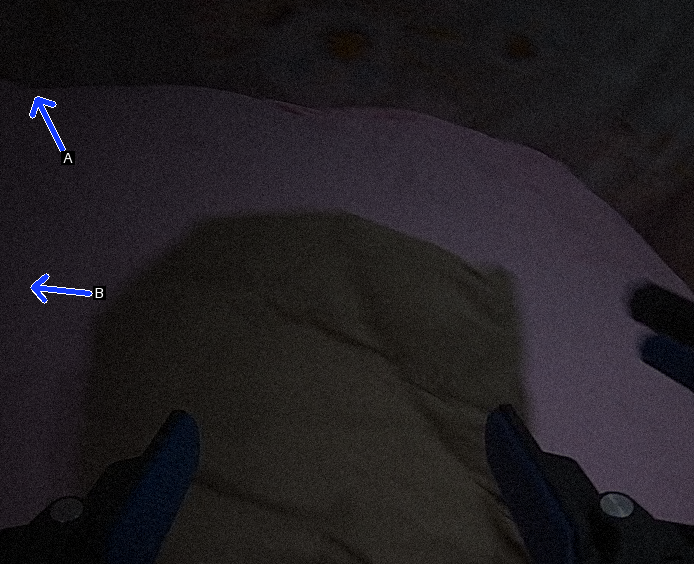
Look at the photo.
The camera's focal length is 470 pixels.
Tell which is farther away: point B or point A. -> point A
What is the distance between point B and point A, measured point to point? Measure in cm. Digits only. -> 37.2
